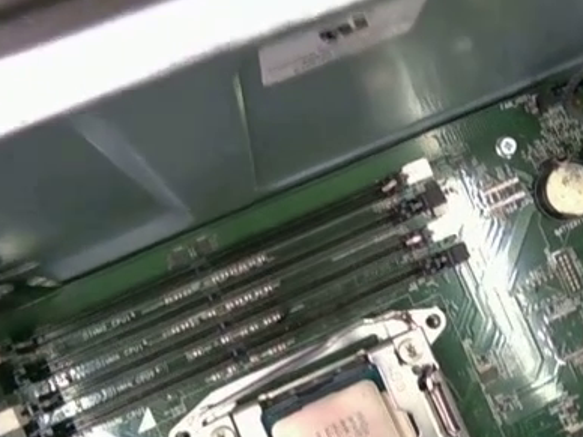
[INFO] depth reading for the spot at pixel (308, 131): 15.4 centimeters
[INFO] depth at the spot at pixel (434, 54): 13.2 centimeters
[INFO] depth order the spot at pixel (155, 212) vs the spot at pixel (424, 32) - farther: the spot at pixel (155, 212)
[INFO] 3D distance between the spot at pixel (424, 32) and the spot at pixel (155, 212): 9.0 centimeters
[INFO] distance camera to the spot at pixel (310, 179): 21.0 centimeters
